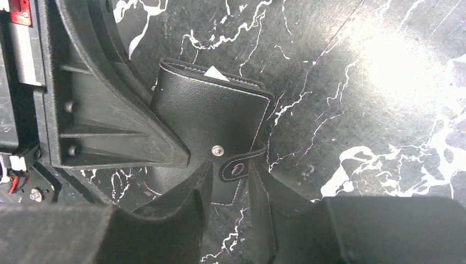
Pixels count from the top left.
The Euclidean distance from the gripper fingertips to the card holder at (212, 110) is 1.4 inches.
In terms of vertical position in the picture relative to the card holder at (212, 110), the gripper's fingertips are further down.
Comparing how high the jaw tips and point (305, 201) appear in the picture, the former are higher.
